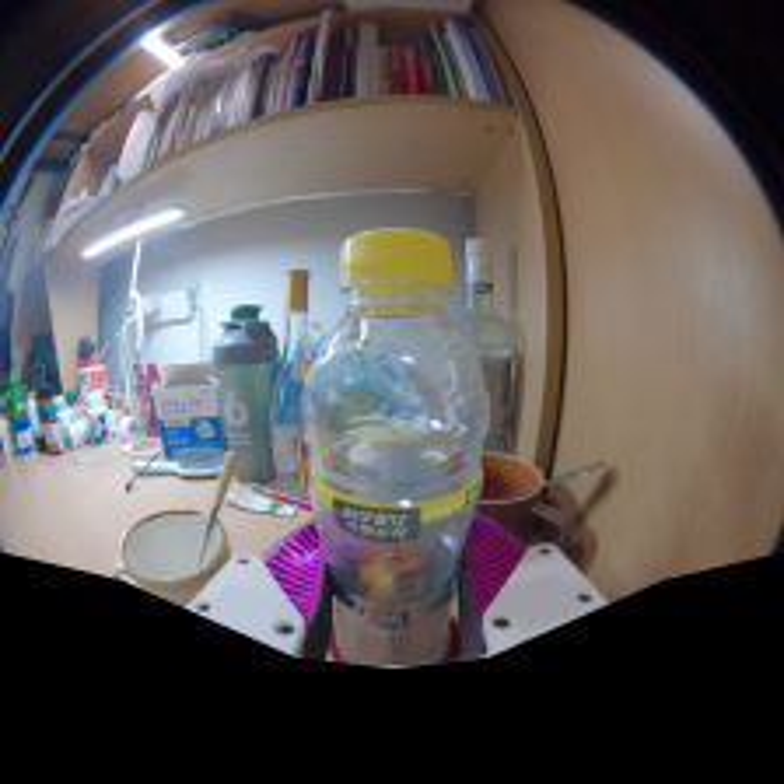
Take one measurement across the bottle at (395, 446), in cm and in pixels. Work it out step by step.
Actual size ≈ 4.9 cm
Edges: (309, 446), (481, 446)
Apparent size = 481 - 309 = 172 px
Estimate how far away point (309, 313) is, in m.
0.61
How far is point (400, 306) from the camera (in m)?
0.08
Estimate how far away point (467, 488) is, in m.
0.09
